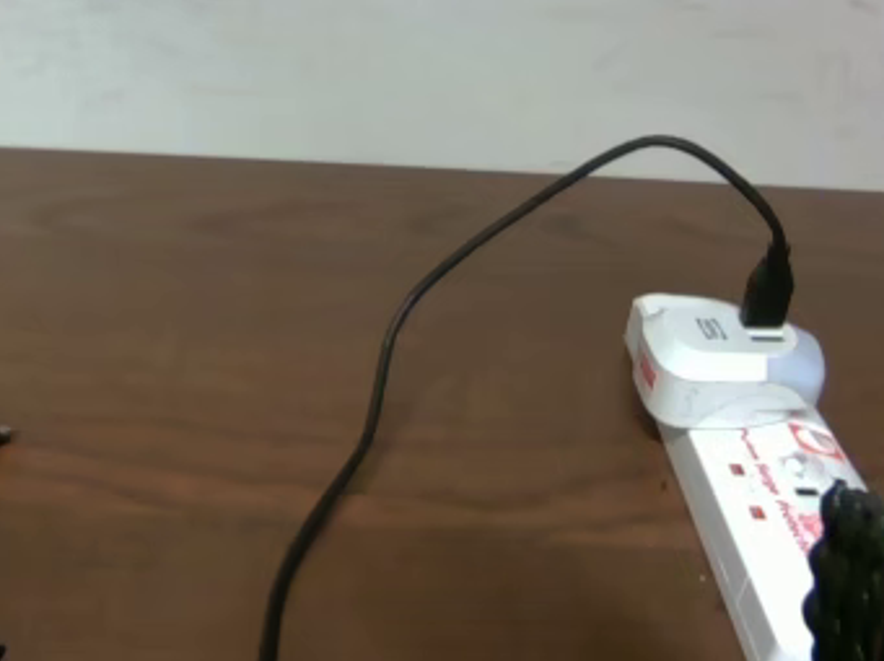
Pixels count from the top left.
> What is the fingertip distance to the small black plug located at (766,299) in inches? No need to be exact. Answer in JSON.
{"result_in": 11}
